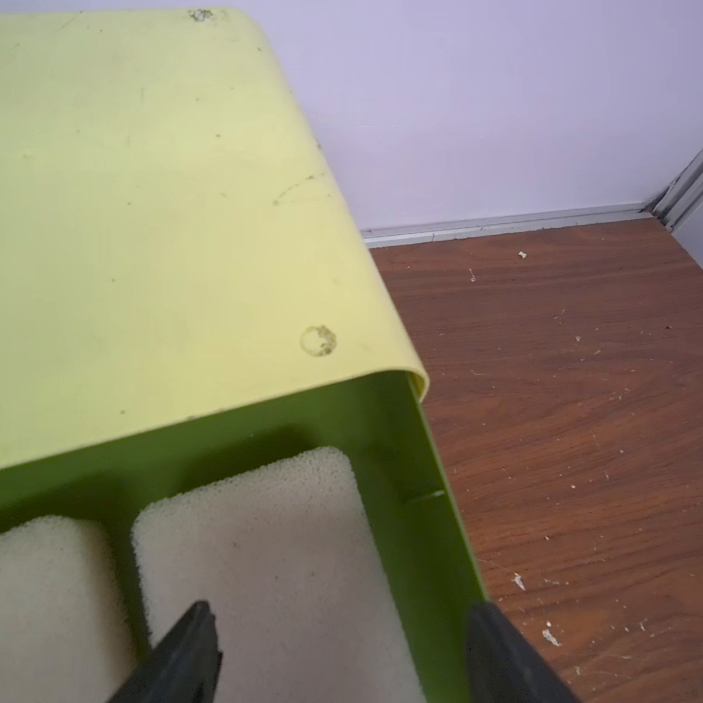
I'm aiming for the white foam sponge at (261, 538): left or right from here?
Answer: left
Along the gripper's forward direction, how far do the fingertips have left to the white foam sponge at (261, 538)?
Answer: about 0.024 metres
